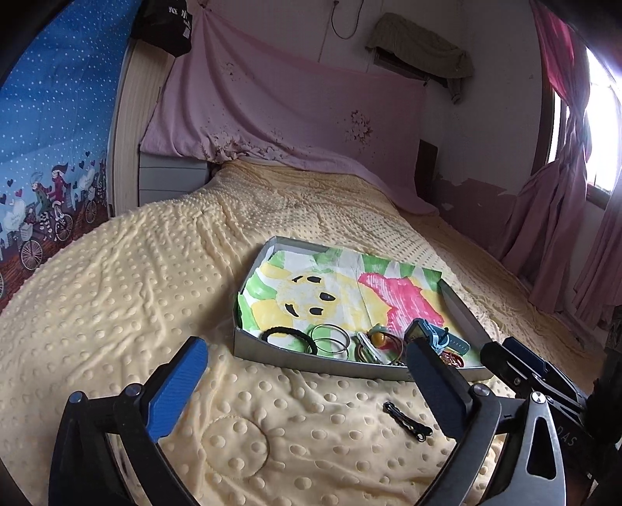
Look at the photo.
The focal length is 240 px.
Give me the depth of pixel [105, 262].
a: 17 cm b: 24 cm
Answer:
b
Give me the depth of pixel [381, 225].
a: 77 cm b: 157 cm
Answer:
a
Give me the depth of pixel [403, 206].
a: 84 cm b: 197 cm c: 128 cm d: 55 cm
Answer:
c
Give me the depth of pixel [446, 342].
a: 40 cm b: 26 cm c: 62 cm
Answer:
b
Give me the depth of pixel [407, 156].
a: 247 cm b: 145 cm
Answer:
b
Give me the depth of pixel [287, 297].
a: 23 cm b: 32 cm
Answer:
b
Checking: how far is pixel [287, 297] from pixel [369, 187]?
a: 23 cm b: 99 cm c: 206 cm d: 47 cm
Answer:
b
